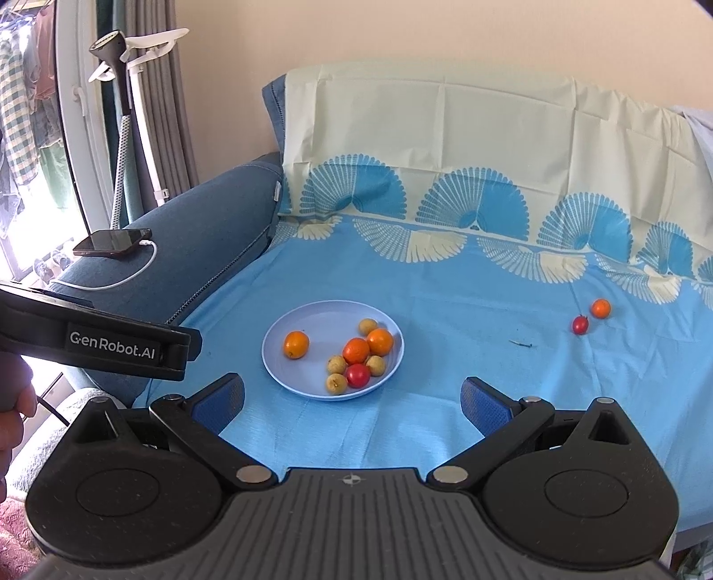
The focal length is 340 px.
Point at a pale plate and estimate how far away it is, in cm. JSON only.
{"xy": [308, 321], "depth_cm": 51.9}
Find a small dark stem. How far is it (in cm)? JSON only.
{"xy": [522, 344], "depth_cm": 46.5}
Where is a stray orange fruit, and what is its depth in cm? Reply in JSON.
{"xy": [600, 308], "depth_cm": 48.2}
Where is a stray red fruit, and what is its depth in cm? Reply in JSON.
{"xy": [580, 325], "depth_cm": 46.4}
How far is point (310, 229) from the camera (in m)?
0.778
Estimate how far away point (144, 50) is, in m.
0.561
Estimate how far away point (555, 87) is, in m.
0.548
